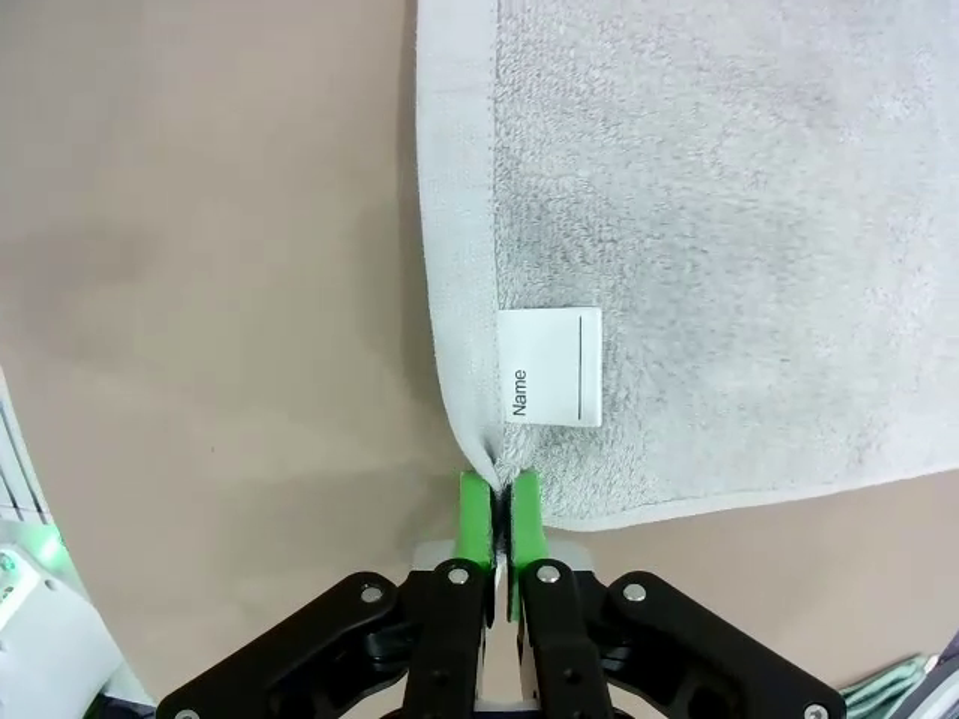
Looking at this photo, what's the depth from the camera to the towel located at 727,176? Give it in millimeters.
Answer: About 133 millimeters.
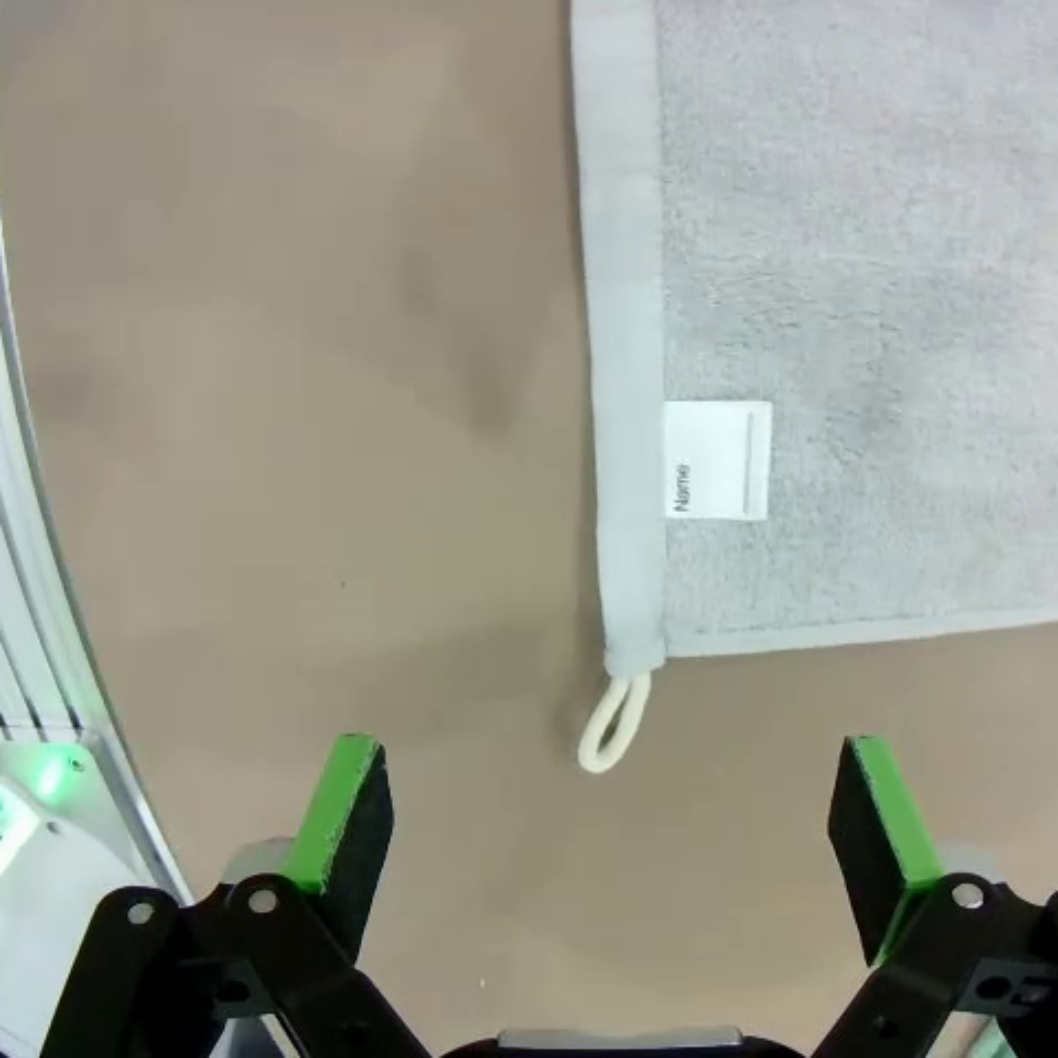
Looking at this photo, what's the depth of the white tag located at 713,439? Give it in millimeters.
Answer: About 195 millimeters.
